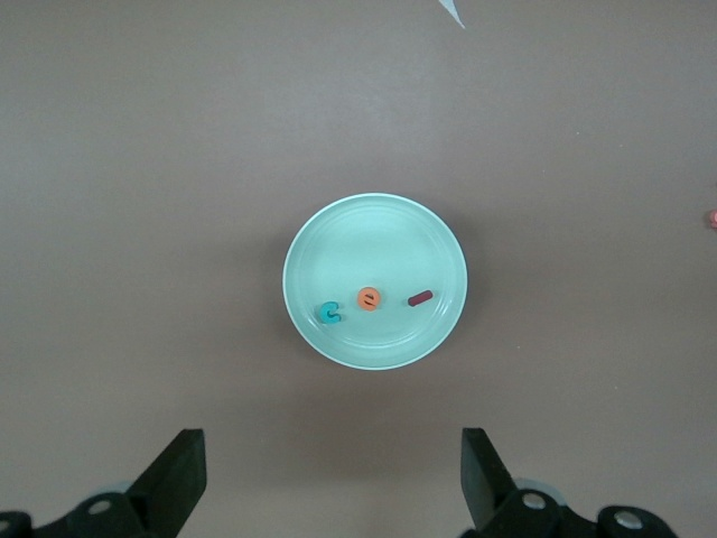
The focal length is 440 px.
Input: How far left/right must the TCP travel to sit in line with the green plate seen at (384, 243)?
Output: Right by 3.5 centimeters
Input: How much does the wrist need to advance for the fingertips to be even with the green plate?
Output: About 32.0 centimeters
